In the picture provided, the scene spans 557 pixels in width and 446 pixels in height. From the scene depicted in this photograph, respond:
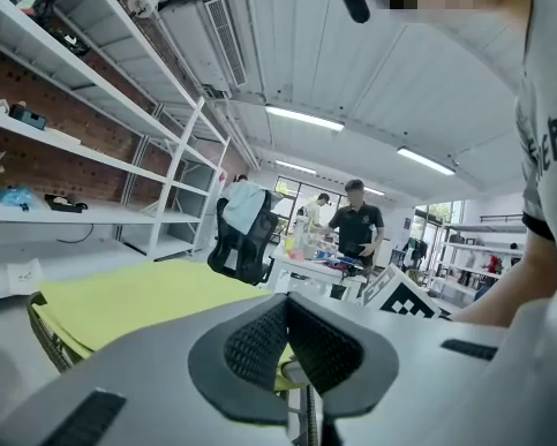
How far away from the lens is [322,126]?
2921 mm

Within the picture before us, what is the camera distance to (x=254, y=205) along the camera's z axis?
122.0 centimetres

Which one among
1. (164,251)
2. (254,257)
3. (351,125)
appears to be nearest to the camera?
(254,257)

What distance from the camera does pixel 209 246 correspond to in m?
3.244

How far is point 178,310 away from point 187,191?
2.603m

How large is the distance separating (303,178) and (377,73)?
12.198 ft

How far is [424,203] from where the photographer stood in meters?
4.235

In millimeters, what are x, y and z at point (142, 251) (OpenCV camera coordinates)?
(-1520, 345, 1668)

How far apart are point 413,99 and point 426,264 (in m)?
5.119

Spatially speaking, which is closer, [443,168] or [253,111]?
[443,168]

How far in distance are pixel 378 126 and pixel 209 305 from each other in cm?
321.4

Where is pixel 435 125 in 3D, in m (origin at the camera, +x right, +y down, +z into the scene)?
(2.277, -1.386, 1.748)

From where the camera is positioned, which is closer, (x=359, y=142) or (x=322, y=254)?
(x=322, y=254)

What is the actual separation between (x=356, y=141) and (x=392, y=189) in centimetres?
225.3

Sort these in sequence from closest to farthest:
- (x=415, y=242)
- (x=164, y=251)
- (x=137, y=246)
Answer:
(x=137, y=246) → (x=164, y=251) → (x=415, y=242)

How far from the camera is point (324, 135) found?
10.556 feet

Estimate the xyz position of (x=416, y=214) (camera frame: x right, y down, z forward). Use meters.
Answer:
(4.440, -0.195, 4.681)

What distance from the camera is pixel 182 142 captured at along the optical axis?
5.069 ft

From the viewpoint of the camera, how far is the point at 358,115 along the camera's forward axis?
230.1cm

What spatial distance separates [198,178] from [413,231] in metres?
6.053

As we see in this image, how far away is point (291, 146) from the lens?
4297 mm

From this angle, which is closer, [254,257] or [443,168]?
[254,257]

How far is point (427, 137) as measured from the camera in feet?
6.849
